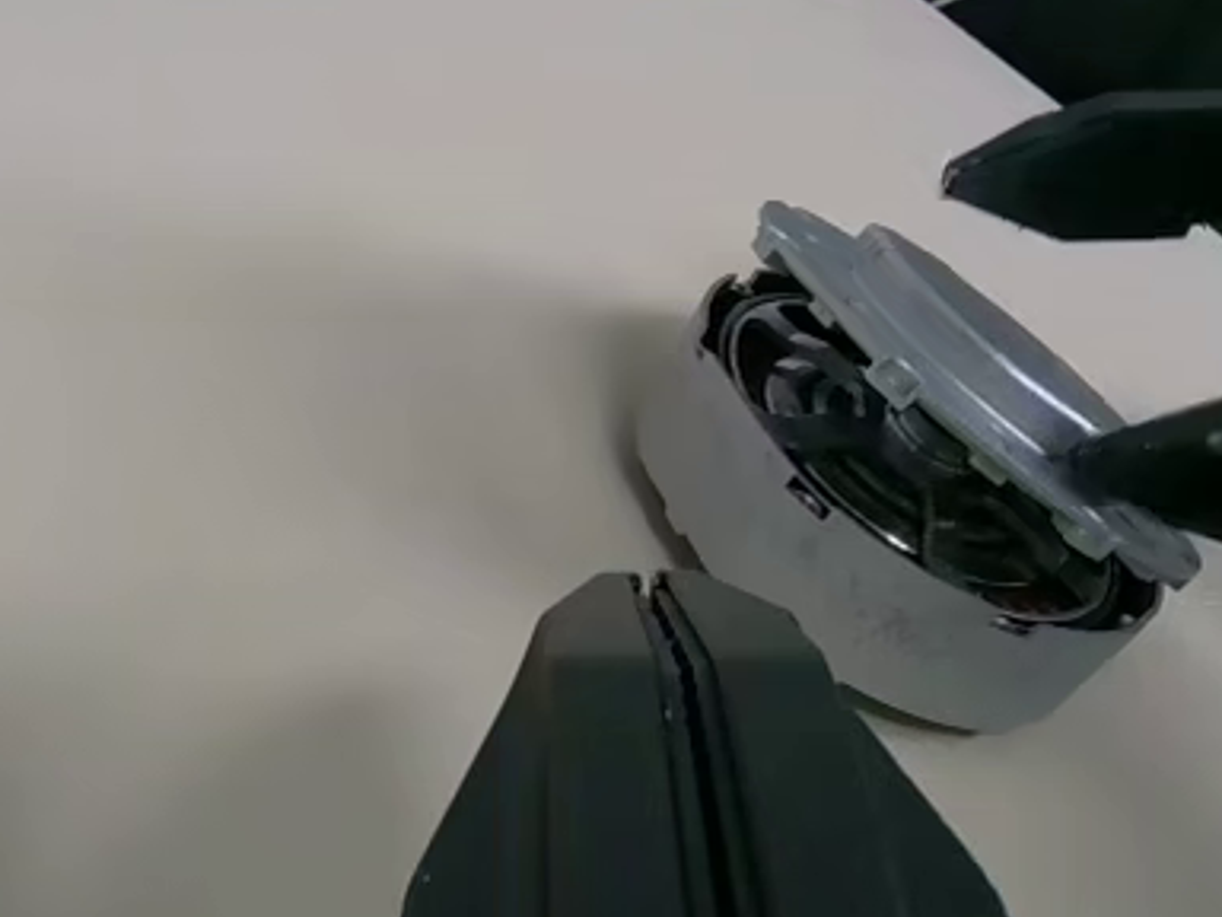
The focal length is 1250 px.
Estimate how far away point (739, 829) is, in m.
0.07
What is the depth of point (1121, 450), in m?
0.18
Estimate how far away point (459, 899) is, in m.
0.07
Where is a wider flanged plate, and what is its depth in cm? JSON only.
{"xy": [949, 355], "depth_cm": 19.7}
